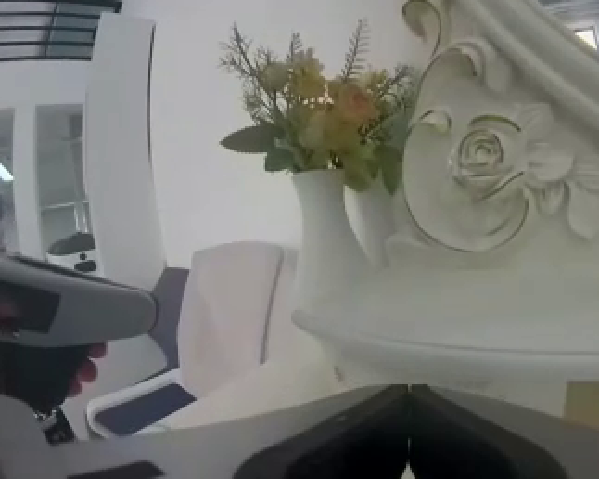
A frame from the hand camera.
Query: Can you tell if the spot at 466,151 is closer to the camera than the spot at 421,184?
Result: yes
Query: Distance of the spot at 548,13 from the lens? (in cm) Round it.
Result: 11 cm
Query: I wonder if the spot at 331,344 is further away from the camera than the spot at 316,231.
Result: no
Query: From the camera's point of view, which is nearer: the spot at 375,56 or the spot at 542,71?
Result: the spot at 542,71
